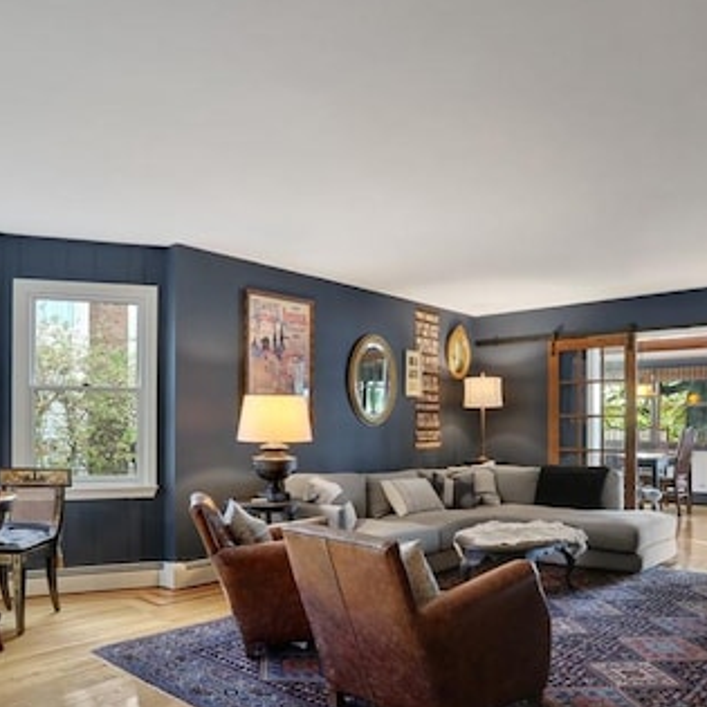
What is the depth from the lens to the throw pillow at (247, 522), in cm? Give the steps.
Opposite edges: (223, 507), (270, 540)
Actual span across the line of sight ≈ 28.7 cm
Span in pixels = √((270 − 223)² + (540 − 507)²) = 57 px
Focal length ≈ 670 px
Depth = focal length × actual span ÷ span in pixels = 670 × 28.7 ÷ 57 = 337.4 cm
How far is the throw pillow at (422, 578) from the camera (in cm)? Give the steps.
Opposite edges: (406, 541), (430, 602)
Actual span across the line of sight ≈ 22.9 cm
Span in pixels = √((430 − 406)² + (602 − 541)²) = 66 px
Depth = focal length × actual span ÷ span in pixels = 670 × 22.9 ÷ 66 = 232.5 cm
